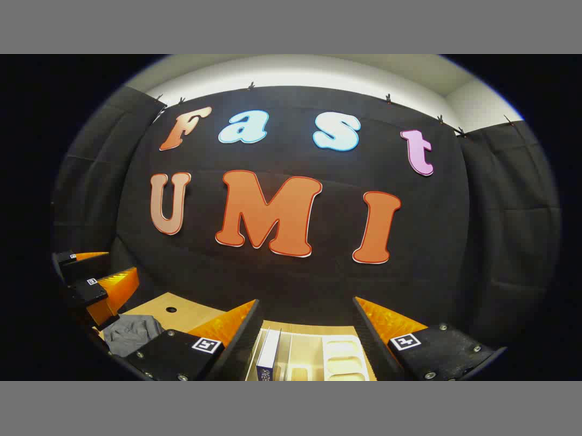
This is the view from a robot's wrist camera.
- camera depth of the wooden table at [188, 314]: 576mm
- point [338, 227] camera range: 603mm
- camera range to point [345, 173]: 600mm
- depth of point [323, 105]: 621mm
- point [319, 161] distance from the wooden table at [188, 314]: 940mm
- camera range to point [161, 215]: 664mm
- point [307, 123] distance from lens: 620mm
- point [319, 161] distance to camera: 607mm
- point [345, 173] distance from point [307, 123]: 293mm
